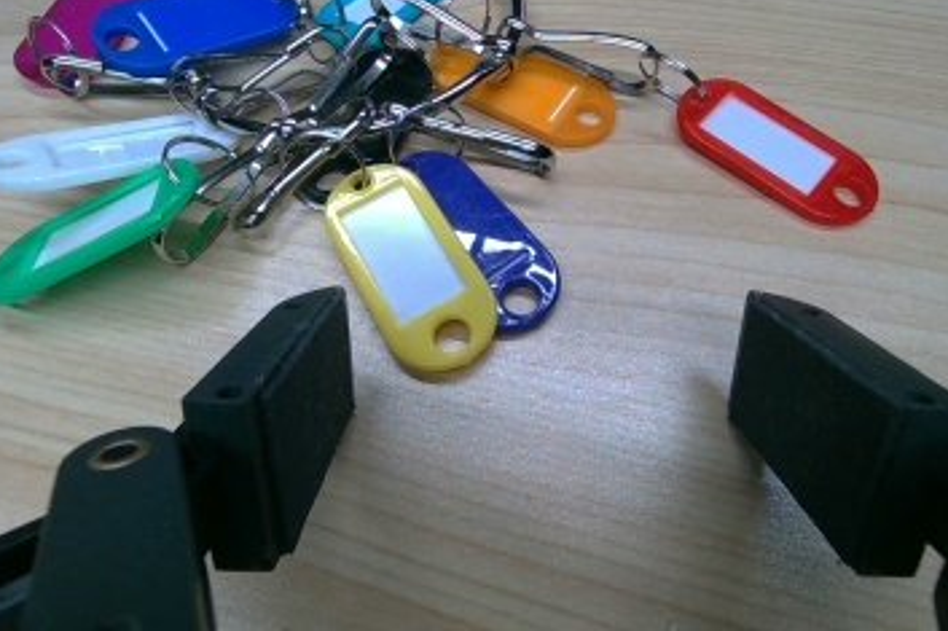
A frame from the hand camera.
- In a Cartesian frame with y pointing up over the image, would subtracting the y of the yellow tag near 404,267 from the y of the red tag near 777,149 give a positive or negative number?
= positive
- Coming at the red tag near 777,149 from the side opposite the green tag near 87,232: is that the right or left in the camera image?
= right
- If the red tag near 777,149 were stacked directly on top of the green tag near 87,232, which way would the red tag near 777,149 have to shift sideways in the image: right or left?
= left
